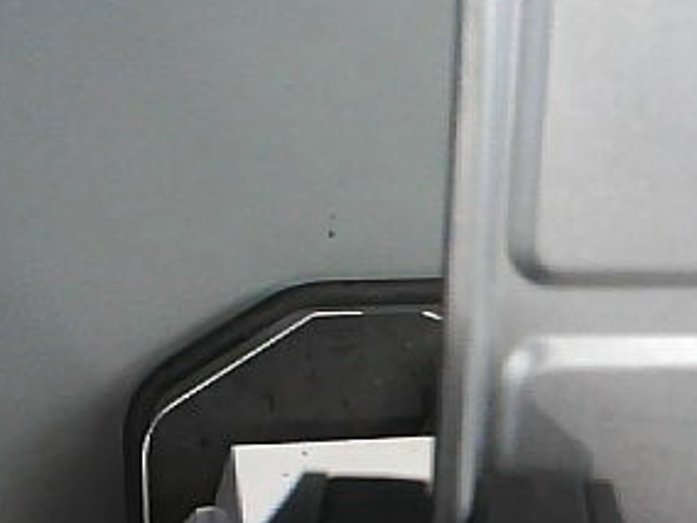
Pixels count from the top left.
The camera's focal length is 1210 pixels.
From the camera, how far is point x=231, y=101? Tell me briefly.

Looks like 903 millimetres.

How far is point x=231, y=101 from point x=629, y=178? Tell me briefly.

I'd say 792 millimetres.

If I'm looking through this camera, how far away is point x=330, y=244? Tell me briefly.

About 976 millimetres.

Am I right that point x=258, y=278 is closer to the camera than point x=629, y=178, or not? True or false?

false

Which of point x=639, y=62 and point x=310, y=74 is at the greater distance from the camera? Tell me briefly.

Point x=310, y=74, by depth.

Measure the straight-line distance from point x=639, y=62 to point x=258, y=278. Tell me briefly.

Estimated: 837 millimetres.

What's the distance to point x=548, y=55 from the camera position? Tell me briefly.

Around 125 millimetres.

